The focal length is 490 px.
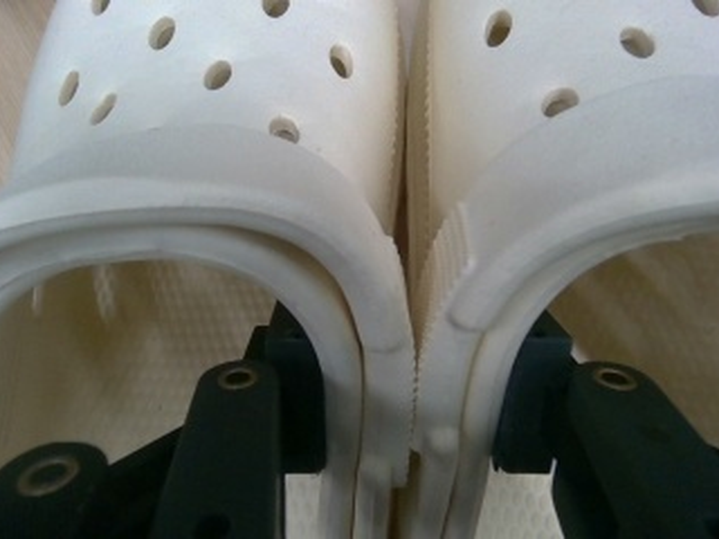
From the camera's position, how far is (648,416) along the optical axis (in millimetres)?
62

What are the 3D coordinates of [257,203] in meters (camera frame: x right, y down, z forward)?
(-0.013, -0.009, 0.063)

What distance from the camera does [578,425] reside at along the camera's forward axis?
6.3cm

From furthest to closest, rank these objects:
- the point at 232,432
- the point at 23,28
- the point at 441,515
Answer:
1. the point at 23,28
2. the point at 441,515
3. the point at 232,432

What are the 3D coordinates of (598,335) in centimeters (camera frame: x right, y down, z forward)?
(7.0, 2.0, 14.5)

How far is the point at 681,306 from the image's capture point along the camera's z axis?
14.3cm

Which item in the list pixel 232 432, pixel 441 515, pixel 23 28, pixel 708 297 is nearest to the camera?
pixel 232 432

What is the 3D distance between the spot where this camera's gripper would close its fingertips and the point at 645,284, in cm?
8.3

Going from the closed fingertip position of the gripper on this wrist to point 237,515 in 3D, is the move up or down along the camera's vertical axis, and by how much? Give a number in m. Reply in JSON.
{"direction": "down", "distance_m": 0.017}

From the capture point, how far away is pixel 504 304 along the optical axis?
0.068 metres

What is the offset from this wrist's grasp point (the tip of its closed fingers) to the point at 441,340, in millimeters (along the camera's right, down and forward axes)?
(5, 4, -41)

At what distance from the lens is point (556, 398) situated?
0.073 metres

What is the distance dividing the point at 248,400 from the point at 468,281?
34mm

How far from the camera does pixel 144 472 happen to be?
0.061 m

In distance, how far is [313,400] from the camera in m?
0.078

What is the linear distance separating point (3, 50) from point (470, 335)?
24.6cm

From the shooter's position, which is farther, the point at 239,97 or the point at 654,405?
the point at 239,97

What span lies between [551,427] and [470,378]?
0.047ft

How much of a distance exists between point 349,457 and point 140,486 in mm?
33

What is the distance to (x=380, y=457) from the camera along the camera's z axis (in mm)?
80

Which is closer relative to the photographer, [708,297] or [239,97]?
[239,97]

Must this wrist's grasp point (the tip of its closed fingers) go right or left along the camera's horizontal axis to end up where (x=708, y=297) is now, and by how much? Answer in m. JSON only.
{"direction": "right", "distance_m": 0.093}

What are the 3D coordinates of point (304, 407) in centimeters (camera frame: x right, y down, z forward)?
(-0.9, 2.2, 7.9)

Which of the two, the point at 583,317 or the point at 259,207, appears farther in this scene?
the point at 583,317

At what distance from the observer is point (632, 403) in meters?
0.065

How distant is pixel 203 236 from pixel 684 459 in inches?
2.53
